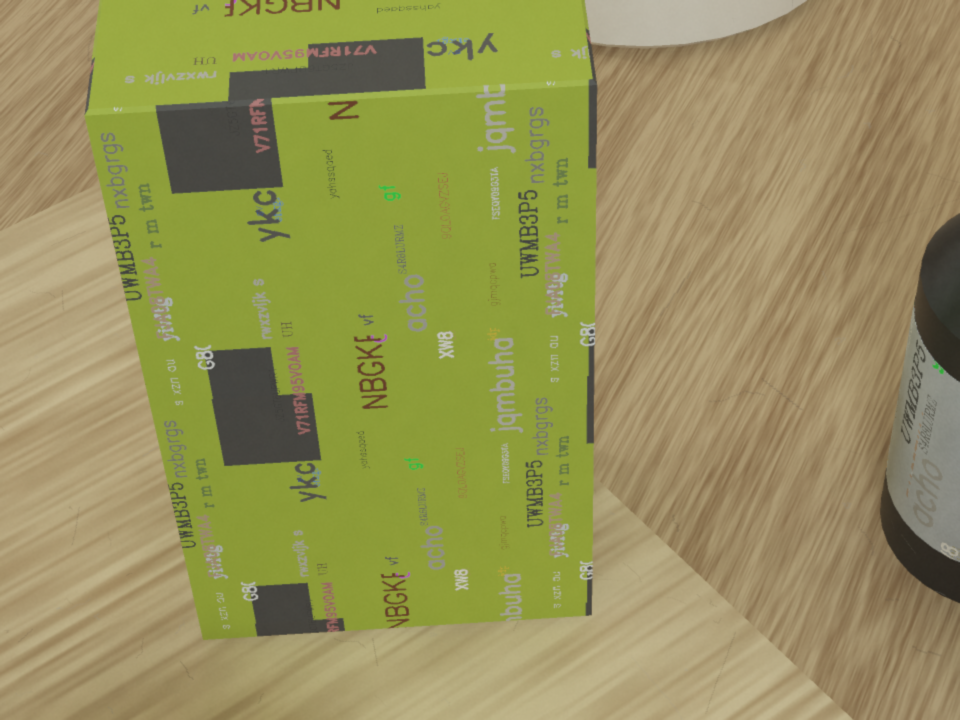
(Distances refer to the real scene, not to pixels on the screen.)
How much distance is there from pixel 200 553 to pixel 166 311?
79 mm

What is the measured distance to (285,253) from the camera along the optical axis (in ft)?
1.306

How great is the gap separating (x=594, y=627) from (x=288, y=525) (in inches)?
3.22

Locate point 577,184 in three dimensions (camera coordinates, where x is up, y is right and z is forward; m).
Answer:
(0.034, 0.019, 0.389)

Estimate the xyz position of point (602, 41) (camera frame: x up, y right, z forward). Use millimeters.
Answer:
(101, 39, 640)

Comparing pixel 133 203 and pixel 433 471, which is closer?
pixel 133 203

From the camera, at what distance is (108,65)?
37.9cm

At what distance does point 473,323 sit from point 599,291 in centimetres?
15.8

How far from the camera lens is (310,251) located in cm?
39.8

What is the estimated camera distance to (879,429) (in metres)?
0.530

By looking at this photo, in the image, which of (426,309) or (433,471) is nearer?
(426,309)

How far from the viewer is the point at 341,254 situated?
399 millimetres

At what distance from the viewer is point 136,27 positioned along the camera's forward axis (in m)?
0.387

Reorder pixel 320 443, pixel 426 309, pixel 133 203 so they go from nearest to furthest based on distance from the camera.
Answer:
pixel 133 203
pixel 426 309
pixel 320 443

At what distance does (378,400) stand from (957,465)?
13.5cm

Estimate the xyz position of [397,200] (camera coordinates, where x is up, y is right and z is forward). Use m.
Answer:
(0.031, -0.016, 0.390)

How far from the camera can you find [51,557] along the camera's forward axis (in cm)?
50.9

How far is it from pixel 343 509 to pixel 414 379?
45 millimetres

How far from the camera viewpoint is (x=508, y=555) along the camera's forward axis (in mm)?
471

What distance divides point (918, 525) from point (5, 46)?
1.126ft

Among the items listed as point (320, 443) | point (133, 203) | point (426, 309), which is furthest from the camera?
point (320, 443)

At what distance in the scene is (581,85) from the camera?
0.372 metres
